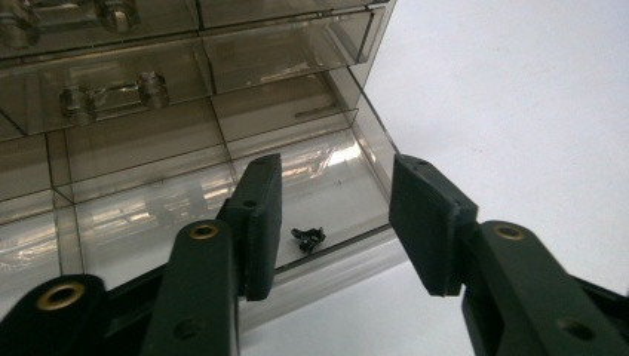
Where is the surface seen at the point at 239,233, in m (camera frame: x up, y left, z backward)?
(-0.012, 0.016, -0.070)

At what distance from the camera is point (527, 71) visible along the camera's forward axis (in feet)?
0.780

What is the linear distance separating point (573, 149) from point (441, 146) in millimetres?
93

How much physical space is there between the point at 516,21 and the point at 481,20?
34 millimetres

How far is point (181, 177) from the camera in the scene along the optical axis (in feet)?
0.531

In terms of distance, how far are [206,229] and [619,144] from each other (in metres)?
0.272

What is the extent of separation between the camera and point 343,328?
0.458 ft

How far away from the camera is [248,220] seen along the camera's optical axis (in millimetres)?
71

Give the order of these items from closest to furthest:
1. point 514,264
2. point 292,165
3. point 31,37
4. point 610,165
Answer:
point 514,264
point 31,37
point 292,165
point 610,165

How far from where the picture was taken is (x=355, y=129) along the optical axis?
0.189m

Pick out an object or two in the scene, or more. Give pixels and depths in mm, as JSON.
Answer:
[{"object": "pulled-out drawer", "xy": [184, 200], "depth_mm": 156}]

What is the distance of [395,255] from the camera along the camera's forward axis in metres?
0.158

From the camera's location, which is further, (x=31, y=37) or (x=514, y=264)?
(x=31, y=37)

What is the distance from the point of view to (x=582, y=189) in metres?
0.192

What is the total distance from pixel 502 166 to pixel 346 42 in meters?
0.120

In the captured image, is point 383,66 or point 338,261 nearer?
point 338,261

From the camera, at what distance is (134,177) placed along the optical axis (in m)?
0.158

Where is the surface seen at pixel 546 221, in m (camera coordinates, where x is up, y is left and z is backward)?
(-0.024, -0.129, -0.177)
